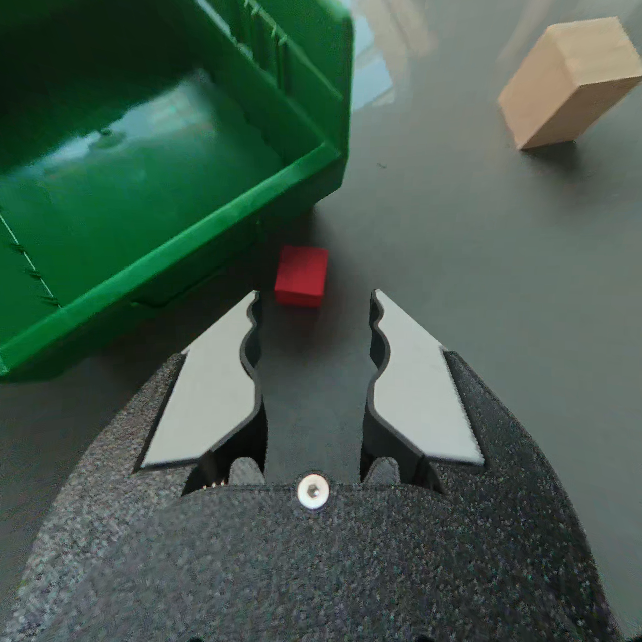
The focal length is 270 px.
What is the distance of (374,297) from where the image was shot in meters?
0.132

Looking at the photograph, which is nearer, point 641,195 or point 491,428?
point 491,428

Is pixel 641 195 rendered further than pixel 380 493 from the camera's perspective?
Yes

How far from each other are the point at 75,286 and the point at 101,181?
0.261ft

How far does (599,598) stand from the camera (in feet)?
0.142

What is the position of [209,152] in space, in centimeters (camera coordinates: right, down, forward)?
(-8.4, -12.7, 20.3)

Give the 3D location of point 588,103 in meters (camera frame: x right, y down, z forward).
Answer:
(0.185, -0.150, 0.186)

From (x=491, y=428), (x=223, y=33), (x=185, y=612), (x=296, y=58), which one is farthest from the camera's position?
(x=223, y=33)

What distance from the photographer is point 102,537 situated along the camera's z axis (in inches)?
1.93

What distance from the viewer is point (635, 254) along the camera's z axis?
206mm

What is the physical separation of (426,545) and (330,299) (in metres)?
0.153

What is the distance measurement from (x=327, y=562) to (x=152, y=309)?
0.482 ft

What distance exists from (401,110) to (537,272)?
0.169 metres

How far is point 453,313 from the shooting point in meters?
0.191

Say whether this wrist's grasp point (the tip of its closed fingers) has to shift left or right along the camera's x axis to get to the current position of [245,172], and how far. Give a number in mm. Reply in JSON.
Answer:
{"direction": "left", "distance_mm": 57}

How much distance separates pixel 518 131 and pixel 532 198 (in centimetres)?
5.7

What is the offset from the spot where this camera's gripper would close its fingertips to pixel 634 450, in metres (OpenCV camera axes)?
(0.206, 0.099, 0.024)

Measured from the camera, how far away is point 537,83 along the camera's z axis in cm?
19.4

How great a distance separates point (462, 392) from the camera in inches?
3.08

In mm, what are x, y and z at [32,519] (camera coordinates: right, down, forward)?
(-165, 113, 154)

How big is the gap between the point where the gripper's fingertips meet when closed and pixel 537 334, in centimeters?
15.9

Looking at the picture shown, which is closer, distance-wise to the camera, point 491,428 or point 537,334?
point 491,428

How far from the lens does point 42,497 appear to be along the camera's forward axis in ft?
0.513

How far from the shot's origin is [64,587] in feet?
0.143

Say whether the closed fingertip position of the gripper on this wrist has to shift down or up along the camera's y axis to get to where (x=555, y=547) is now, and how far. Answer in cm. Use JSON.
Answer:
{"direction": "down", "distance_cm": 5.5}

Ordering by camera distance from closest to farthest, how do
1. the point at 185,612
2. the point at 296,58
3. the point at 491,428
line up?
the point at 185,612 < the point at 491,428 < the point at 296,58

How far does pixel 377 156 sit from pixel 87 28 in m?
0.258
